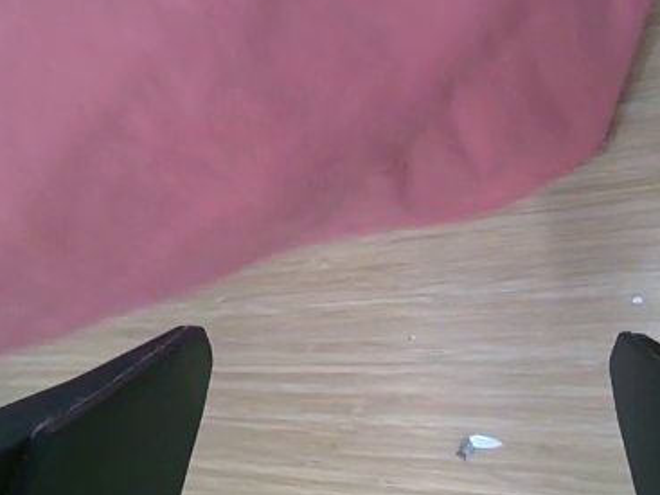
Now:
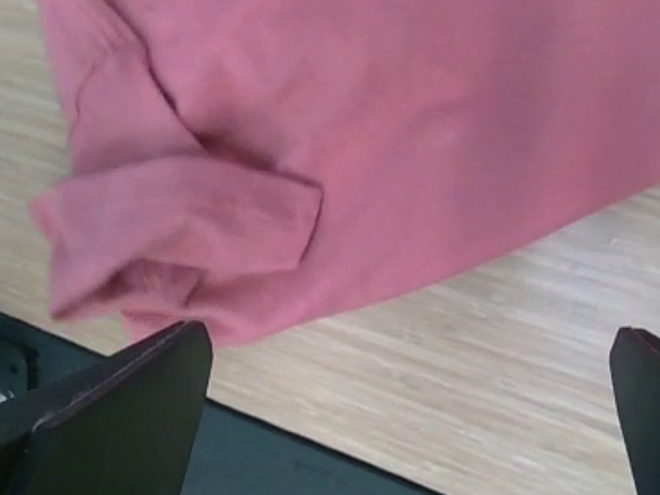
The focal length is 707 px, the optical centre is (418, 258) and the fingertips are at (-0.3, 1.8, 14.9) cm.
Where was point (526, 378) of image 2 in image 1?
[401, 472]
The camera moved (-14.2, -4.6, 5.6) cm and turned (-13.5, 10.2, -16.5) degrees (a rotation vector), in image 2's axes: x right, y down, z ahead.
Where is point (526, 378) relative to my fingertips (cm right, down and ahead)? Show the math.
Match in image 1: (401, 472)
Lens distortion: small
Corrected for the turn = (401, 472) rotated by (13.5, -10.2, 16.5) degrees = (241, 273)
Disparity in x = 241 − 526 = -285 px
Pixels from centre = 241 − 418 = -177 px
Depth = (focal length × move right − pixels from centre × move ahead) / disparity = (707 × (-14.2) − (-177) × 5.6) / (-285) = (-10039.4 − (-991.2)) / (-285) = -9048.2 / (-285) = 31.7 cm
Right of the camera = (x − centre x) × depth / focal length = (526 − 418) × 31.7 / 707 = 4.8 cm
Down from the camera = (y − centre y) × depth / focal length = (378 − 258) × 31.7 / 707 = 5.4 cm
From the fingertips = (right, down, depth) − fingertips = (4.8, 5.4, 31.7) − (-0.3, 1.8, 14.9) = (5.1, 3.6, 16.8) cm
If I closed now, would that point be between the fingertips? no
